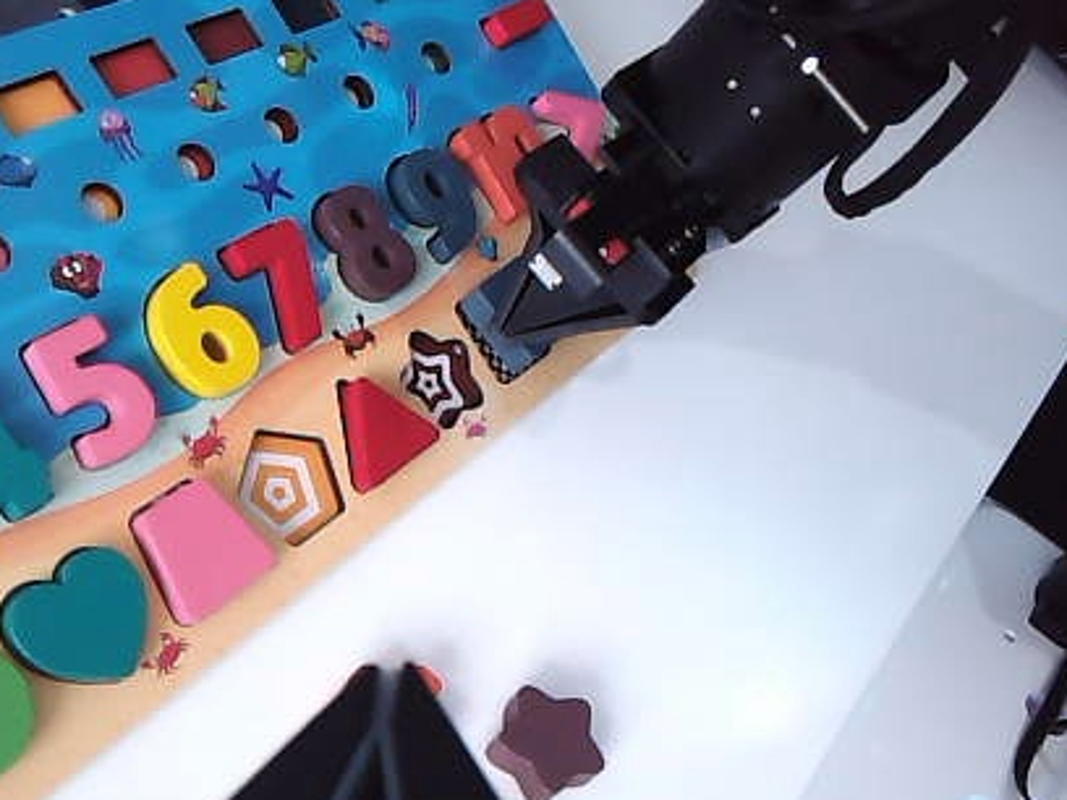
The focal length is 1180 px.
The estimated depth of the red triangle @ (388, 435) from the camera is 40.3cm.
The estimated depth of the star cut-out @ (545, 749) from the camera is 36.6cm.
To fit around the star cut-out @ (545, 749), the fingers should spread 3.4cm.
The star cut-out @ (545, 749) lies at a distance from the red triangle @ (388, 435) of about 11.7cm.
